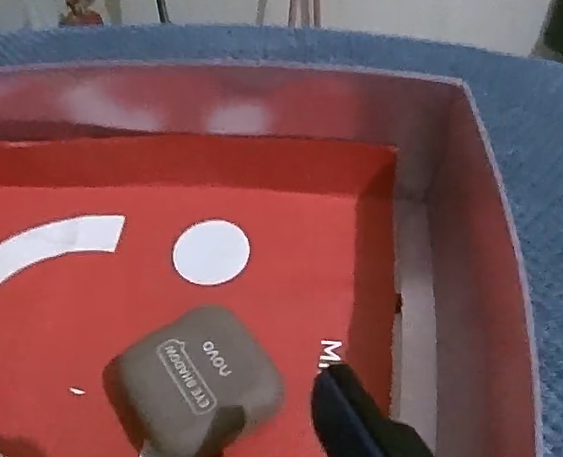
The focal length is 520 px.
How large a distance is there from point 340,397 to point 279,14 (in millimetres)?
1373

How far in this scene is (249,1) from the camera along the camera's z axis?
1302 millimetres

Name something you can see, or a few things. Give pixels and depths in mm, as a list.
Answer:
- grey-brown eye shadow case (194, 384): 161 mm

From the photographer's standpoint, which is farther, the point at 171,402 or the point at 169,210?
the point at 169,210

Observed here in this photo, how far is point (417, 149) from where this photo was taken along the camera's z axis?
8.32 inches

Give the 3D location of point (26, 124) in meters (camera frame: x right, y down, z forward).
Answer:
(-0.120, -0.051, 0.222)

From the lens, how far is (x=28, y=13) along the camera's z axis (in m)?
1.283

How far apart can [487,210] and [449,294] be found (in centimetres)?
3.9

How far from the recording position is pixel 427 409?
0.566 ft

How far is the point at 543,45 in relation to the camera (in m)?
1.372

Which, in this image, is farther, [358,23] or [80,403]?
[358,23]

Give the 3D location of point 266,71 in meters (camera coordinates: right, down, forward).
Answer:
(-0.004, -0.061, 0.196)

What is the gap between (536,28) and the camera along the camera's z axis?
1327mm

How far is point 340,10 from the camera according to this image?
1.320 m

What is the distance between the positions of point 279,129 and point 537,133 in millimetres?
171

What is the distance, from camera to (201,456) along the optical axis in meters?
0.154

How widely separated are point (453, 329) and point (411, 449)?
0.094m

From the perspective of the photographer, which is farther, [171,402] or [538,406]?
[171,402]
